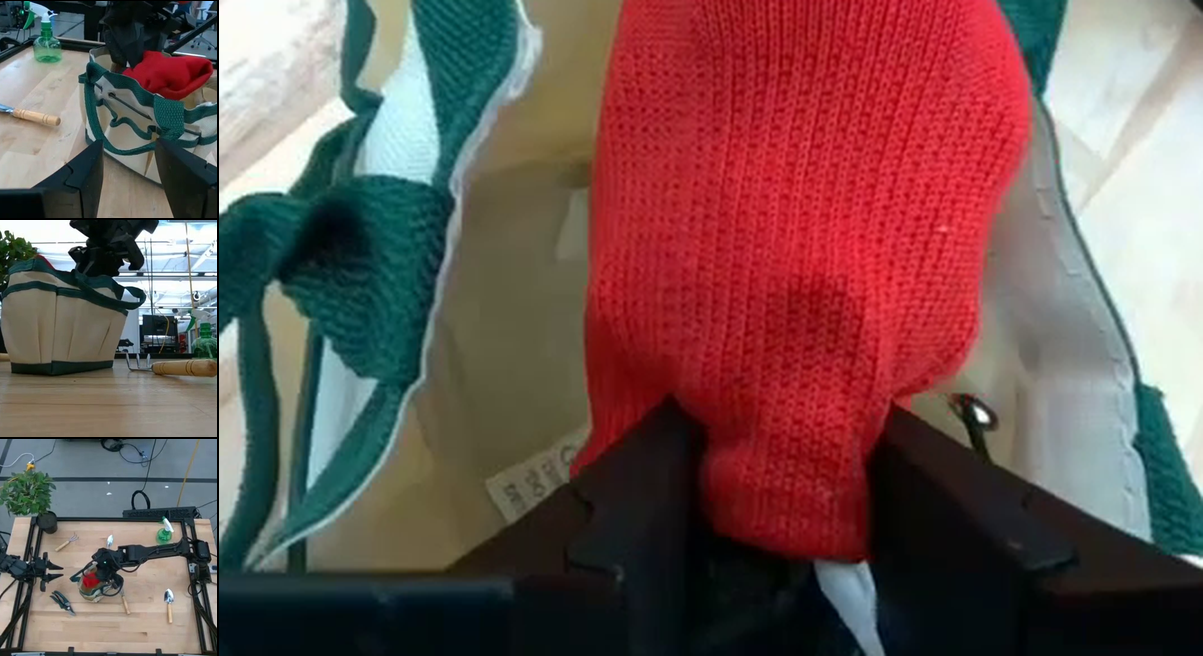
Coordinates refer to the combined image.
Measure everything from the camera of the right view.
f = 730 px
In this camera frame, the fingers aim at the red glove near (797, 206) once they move up.
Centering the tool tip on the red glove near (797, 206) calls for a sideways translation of 0.2 centimetres right.
